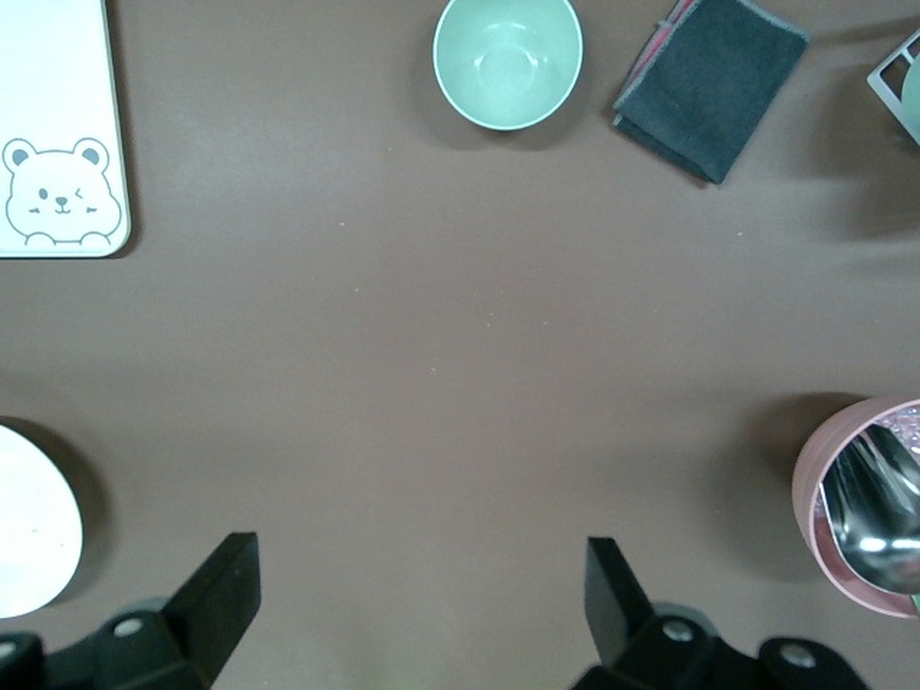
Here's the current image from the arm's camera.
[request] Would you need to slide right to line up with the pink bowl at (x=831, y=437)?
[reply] yes
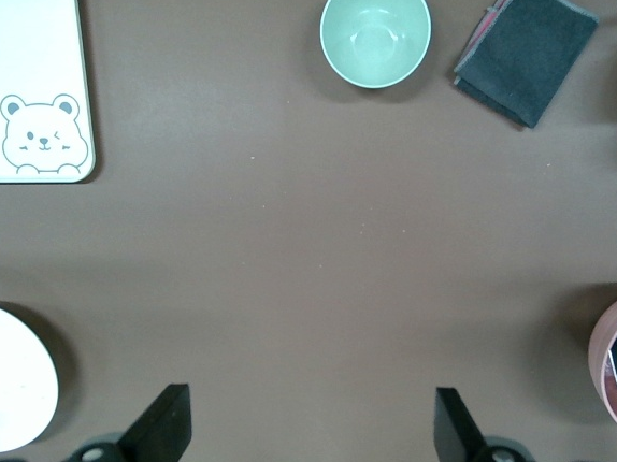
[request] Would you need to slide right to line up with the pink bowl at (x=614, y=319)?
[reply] yes
